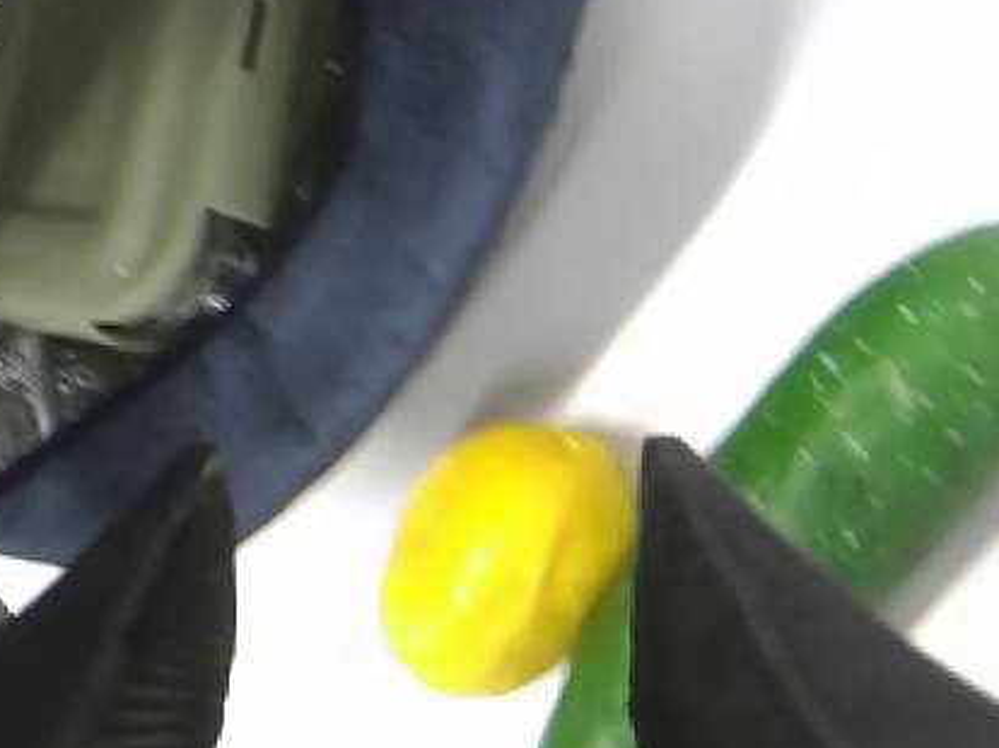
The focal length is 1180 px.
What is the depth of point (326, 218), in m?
0.264
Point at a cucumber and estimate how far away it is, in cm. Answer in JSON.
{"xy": [862, 437], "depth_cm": 21.4}
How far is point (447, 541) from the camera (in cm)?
26.5
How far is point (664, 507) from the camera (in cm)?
10.2
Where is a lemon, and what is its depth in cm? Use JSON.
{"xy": [505, 556], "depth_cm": 25.6}
